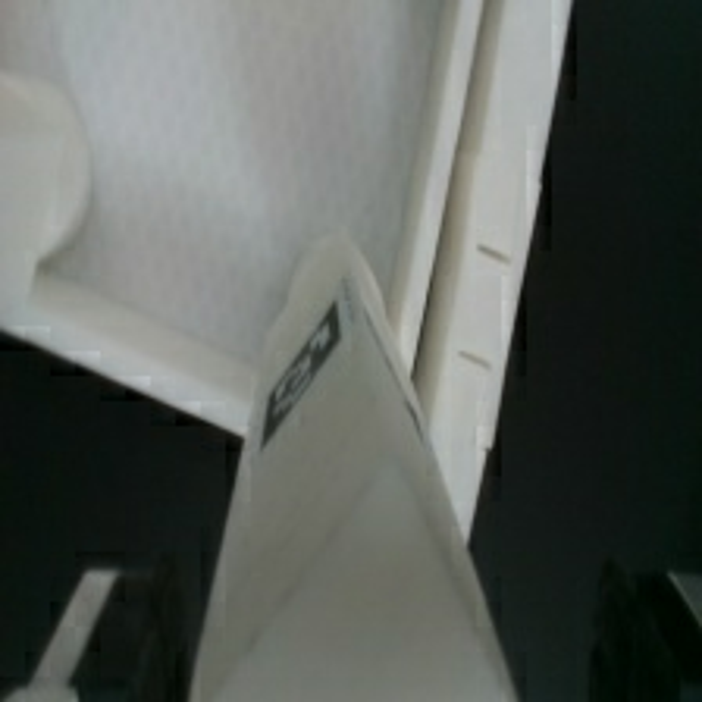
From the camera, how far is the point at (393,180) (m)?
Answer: 0.178 m
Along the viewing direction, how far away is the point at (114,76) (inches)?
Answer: 6.5 in
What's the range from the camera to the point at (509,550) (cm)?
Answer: 20.6 cm
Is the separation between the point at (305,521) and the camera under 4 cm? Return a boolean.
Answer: False
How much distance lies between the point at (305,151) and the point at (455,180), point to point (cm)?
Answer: 5.3 cm
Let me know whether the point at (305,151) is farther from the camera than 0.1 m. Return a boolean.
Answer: True
